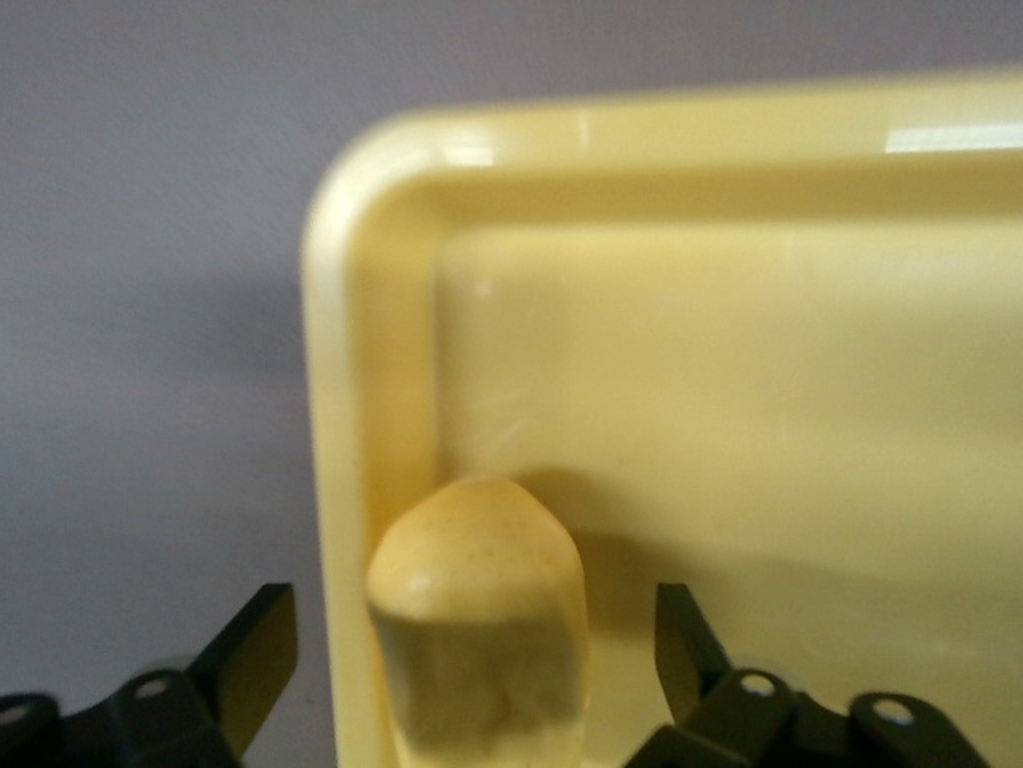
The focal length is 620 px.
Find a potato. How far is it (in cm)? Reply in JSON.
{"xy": [475, 616], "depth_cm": 14.3}
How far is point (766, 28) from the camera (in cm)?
15.0
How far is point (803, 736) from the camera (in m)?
0.099
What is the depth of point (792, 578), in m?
0.169
